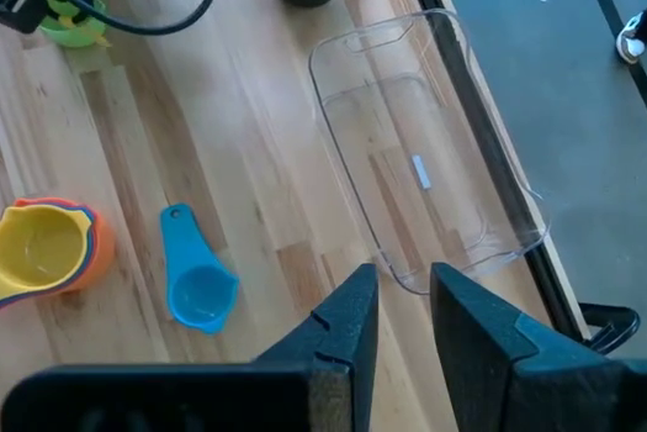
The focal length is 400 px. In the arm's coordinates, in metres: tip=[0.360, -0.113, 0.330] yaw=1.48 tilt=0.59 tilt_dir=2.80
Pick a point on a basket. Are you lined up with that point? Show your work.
Basket: at (427, 161)
Spot straight below the gripper: (329, 292)
Offset right in the picture ≈ 0.114 m
Offset up in the picture ≈ 0.158 m
Picture right, in the arm's axes = (cos(yaw), sin(yaw)) = (cos(1.48), sin(1.48)) = (0.091, 0.996)
Picture up, in the arm's axes = (-sin(yaw), cos(yaw)) = (-0.996, 0.091)
Move = offset right × picture right + offset up × picture up = 0.114 × (0.091, 0.996) + 0.158 × (-0.996, 0.091) = (-0.147, 0.128) m
New position = tip + move = (0.360, -0.113) + (-0.147, 0.128) = (0.213, 0.015) m
Length of the move = √((-0.147)² + 0.128²) = 0.195 m
Lined up (within 0.02 m)? 0.195 ≥ 0.02, so no
